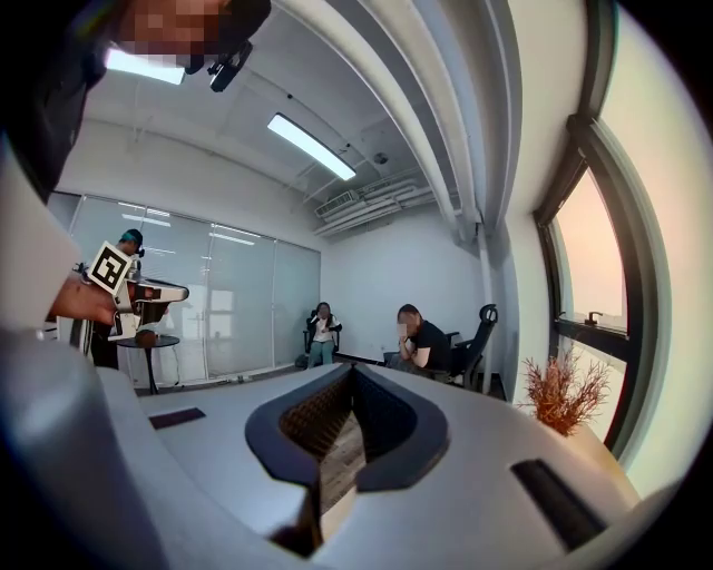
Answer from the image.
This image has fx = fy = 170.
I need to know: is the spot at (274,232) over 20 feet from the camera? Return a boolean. false
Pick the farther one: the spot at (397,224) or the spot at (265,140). the spot at (397,224)
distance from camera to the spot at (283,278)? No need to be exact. 10 feet
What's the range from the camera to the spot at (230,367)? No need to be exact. 7 feet
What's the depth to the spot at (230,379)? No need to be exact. 6 feet
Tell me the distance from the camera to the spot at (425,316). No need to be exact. 8 feet
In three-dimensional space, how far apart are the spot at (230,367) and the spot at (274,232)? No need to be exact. 8 feet
